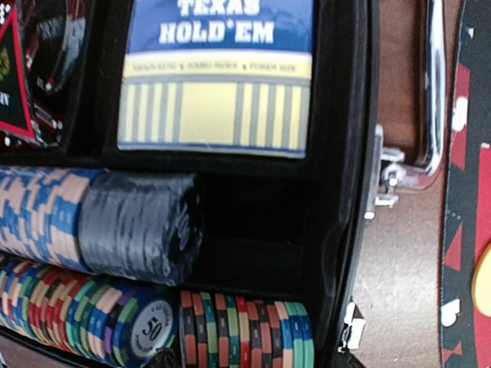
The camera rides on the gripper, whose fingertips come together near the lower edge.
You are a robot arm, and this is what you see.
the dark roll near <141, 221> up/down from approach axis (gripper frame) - Up: 51 millimeters.
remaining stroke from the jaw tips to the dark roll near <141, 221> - 10 millimeters.
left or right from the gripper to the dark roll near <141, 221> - Left.
